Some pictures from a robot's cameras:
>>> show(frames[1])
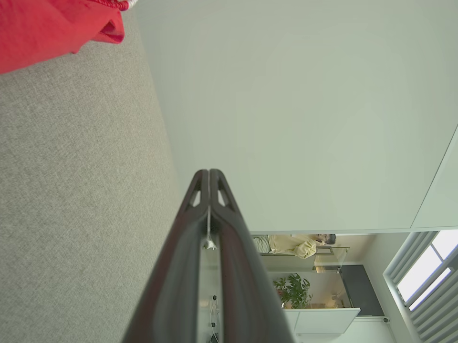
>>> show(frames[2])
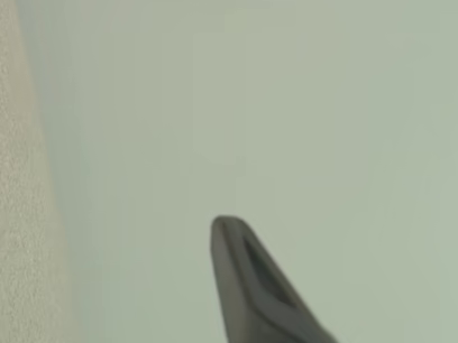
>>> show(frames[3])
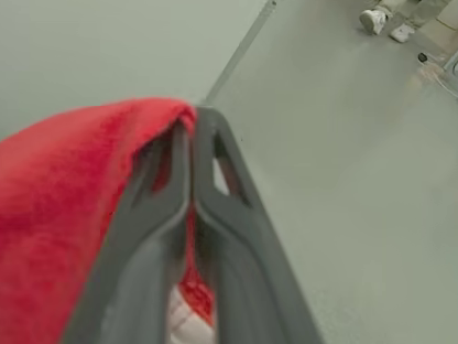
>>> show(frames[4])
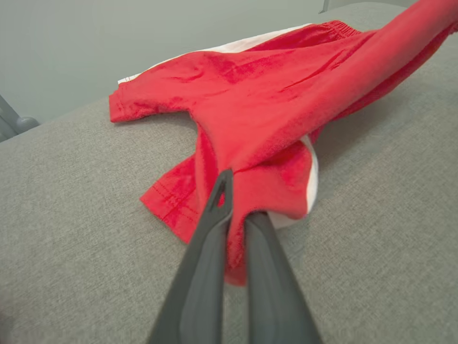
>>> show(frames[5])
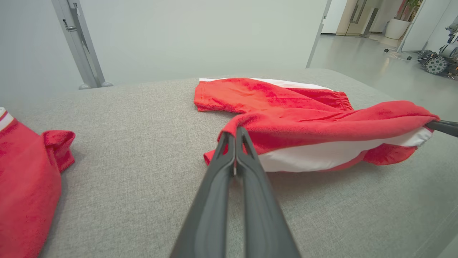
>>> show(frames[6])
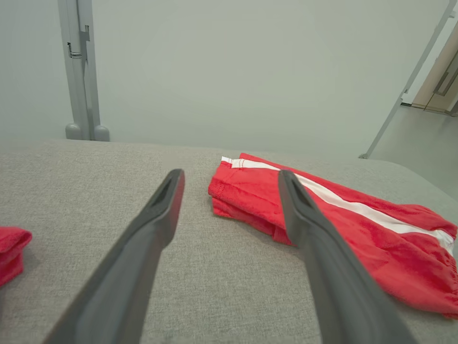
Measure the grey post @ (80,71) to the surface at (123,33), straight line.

Estimated: 137mm.

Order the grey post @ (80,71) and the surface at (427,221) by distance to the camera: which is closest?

The surface at (427,221) is nearer.

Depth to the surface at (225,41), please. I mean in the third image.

Roughly 787mm from the viewpoint.

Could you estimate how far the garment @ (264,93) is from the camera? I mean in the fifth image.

Somewhere near 314mm.

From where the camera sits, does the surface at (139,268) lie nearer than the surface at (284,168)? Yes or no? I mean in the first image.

Yes

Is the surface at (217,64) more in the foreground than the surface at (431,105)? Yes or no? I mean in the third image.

Yes

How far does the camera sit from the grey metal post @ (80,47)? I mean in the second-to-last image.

The depth is 509mm.

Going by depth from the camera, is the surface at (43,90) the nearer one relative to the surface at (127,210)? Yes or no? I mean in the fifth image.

No

